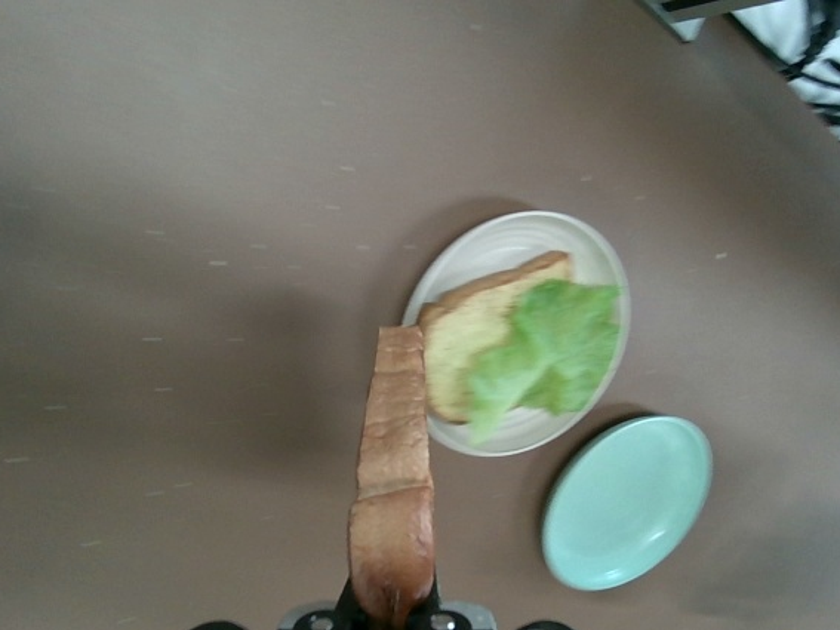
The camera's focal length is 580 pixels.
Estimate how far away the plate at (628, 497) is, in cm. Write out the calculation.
True span ~ 20.9 cm
Opposite edges: (553, 574), (698, 428)
Apparent span = sqrt((698 - 553)**2 + (574 - 428)**2) = 206 px
Distance from the camera = focal length * true span / apparent span = 580 * 20.9 / 206 = 58.8 cm
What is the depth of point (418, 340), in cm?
20.5
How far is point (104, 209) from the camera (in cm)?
33.0
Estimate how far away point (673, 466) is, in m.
0.608
